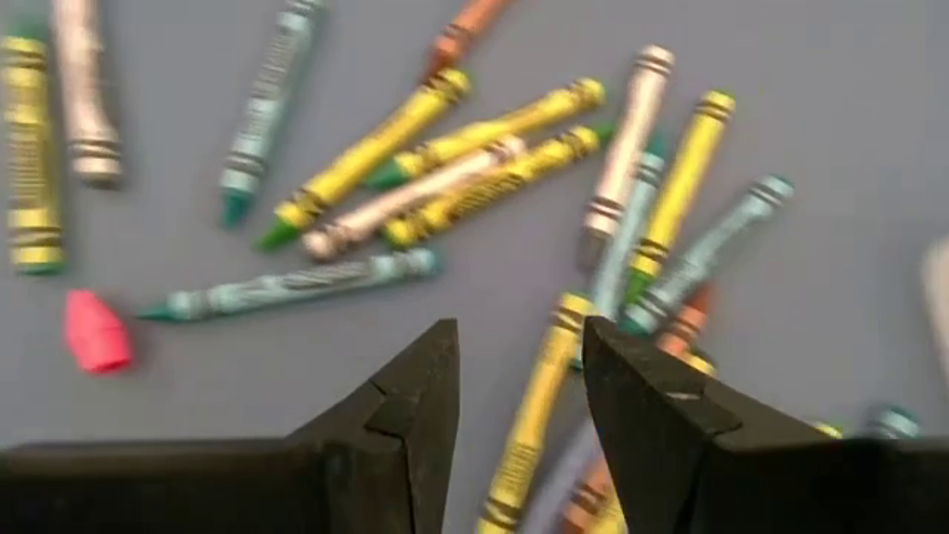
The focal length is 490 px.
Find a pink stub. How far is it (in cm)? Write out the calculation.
Location: (97, 330)
Endpoints: (73, 291), (112, 369)
Span in the image = sqrt((112 - 73)**2 + (369 - 291)**2) = 87 px
True span ~ 2.6 cm
Depth = focal length * true span / span in the image = 490 * 2.6 / 87 = 14.6 cm
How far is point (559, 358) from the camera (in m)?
0.149
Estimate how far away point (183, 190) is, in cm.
15.6
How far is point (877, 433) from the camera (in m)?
0.159
